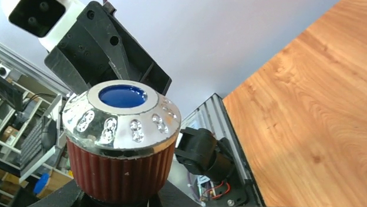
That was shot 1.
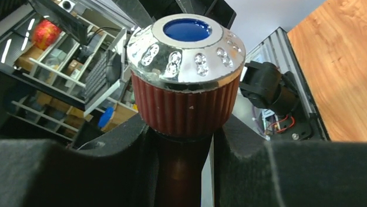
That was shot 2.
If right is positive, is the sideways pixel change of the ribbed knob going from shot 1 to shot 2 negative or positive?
positive
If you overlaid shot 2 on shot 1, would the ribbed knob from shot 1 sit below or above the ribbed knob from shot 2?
below
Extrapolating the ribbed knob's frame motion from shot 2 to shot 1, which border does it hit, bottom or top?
bottom
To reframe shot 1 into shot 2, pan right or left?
left
